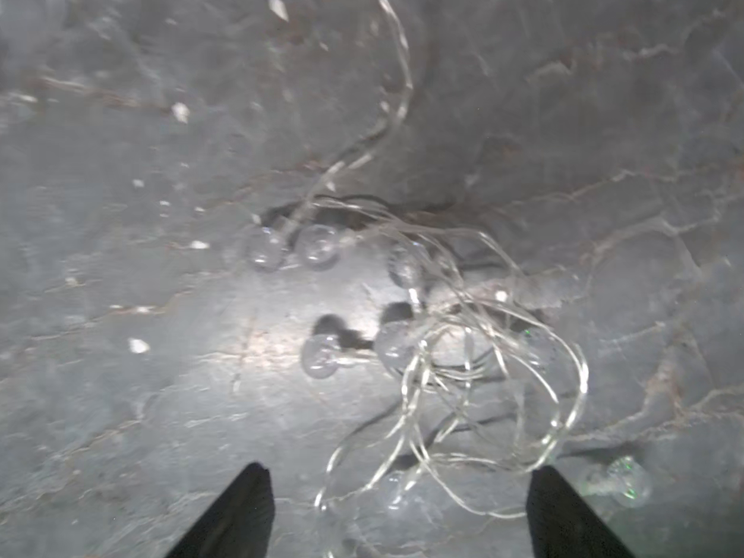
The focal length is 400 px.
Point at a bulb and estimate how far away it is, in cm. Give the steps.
Position in the image: (317, 243)
Opposite edges: (317, 224), (317, 268)
Size in pixels = 268 - 224 = 44 px
Physical size ≈ 1.7 cm
Distance from the camera = focal length · physical size / size in pixels = 400 · 1.7 / 44 = 15.5 cm
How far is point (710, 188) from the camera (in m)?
0.144
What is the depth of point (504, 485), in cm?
18.4
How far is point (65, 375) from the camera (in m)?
0.182
